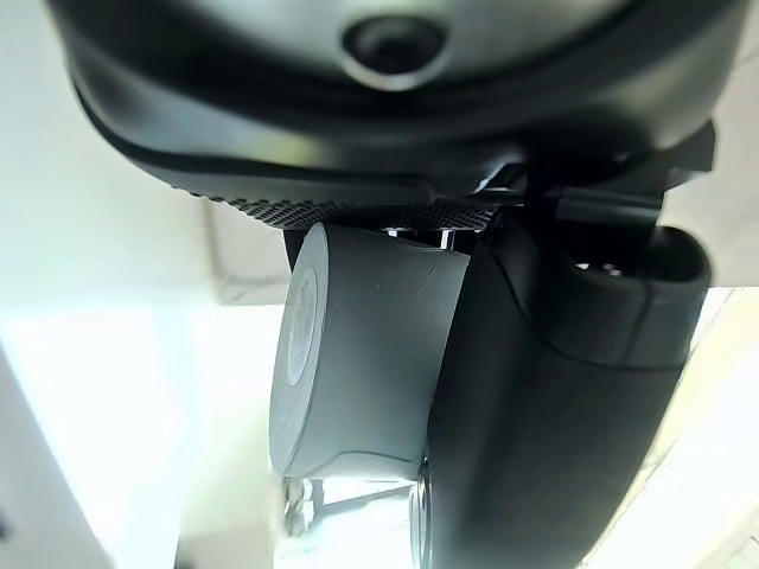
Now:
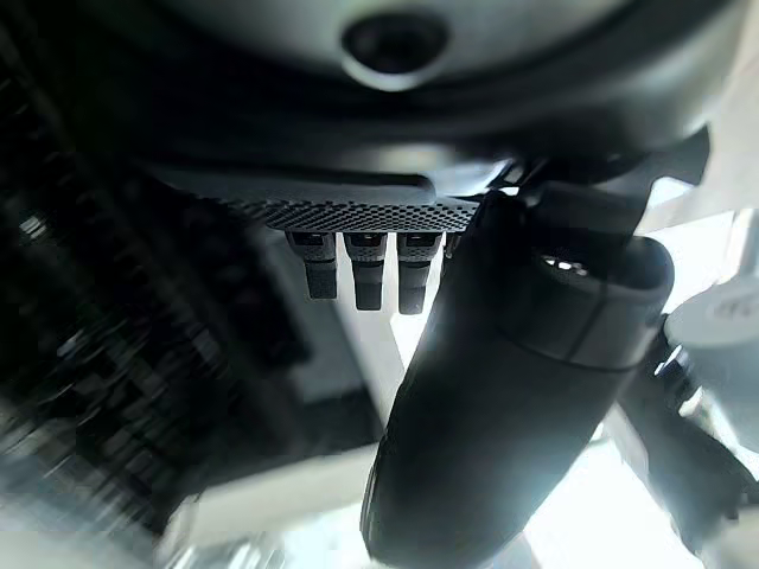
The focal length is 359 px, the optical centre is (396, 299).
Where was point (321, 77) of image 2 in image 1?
on the gripper
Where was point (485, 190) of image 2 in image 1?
on the gripper
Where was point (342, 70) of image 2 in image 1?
on the gripper
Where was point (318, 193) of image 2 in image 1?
on the gripper
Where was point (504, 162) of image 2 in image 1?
on the gripper
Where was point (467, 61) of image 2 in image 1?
on the gripper
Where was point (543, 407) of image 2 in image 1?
on the gripper
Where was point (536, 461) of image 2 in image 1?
on the gripper
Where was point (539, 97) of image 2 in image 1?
on the gripper
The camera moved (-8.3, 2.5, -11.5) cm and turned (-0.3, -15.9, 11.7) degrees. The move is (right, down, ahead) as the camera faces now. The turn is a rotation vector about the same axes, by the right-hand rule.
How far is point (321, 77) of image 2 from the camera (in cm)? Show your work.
In image 1: it moves with the camera, so can't triangulate
Depth by eye: about 4.4 cm
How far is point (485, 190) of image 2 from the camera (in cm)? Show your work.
In image 1: it moves with the camera, so can't triangulate
Depth by eye: about 6.5 cm
